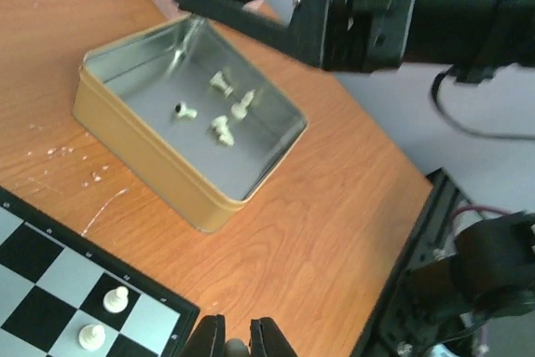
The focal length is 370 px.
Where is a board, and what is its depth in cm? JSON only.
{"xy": [24, 281], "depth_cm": 23.1}
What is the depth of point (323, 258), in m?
0.401
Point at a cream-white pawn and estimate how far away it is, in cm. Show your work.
Pixel: (116, 302)
Endpoints: (103, 299), (127, 299)
Size in the image = 127 - 103 = 24 px
Real size: about 1.5 cm
Distance from the camera = focal length * real size / size in the image = 370 * 1.5 / 24 = 23.1 cm
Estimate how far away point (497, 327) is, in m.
0.494
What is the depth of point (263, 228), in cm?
37.8
